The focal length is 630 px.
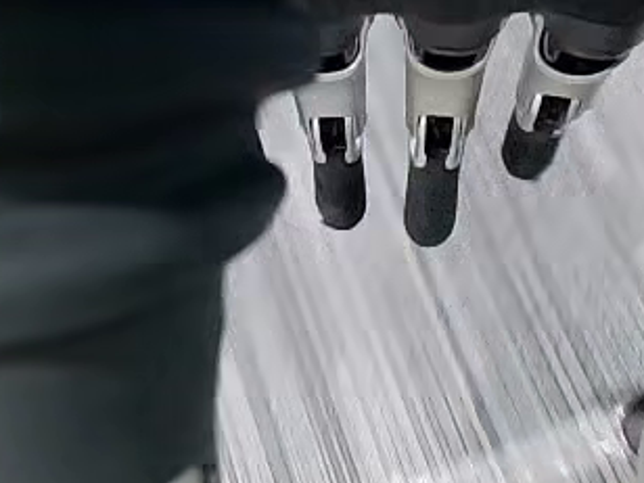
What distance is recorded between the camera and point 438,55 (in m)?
0.12

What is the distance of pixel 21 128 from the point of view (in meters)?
0.05

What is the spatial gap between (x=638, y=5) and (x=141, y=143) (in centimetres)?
7.0

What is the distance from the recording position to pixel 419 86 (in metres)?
0.14

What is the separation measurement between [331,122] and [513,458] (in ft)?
1.52

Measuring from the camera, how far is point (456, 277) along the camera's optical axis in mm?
564

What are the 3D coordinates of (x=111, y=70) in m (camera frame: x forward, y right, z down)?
(0.050, -0.016, -0.013)

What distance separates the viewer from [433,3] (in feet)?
0.26

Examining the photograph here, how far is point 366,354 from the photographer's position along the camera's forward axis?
1.956 feet

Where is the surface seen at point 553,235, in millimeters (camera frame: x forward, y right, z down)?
(528, 200, -5)

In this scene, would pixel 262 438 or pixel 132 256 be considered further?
pixel 262 438

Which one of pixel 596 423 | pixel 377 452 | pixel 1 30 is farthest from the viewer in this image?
pixel 377 452

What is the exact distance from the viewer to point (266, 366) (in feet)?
2.13

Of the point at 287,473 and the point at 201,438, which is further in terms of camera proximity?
the point at 287,473

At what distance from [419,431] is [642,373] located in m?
0.20

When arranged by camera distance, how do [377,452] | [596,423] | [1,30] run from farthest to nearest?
[377,452] → [596,423] → [1,30]

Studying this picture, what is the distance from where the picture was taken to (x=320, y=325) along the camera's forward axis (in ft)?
2.05

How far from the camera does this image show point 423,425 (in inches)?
21.95

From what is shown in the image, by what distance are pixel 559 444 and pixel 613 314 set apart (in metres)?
0.12

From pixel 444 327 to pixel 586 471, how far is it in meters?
0.17

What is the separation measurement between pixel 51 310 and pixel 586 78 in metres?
0.13

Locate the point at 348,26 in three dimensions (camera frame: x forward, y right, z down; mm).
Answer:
(80, 3, -27)
